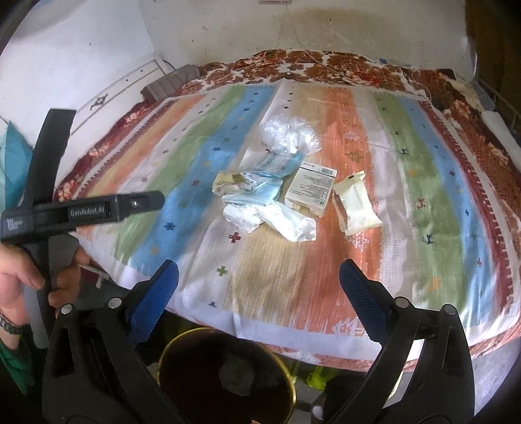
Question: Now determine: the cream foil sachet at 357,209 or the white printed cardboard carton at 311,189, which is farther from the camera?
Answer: white printed cardboard carton

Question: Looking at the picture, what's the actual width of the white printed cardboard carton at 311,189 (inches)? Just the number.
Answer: 3

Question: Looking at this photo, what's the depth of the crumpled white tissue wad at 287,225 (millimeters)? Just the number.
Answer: 305

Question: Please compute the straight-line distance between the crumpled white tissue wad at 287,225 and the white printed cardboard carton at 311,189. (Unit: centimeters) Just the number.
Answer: 8

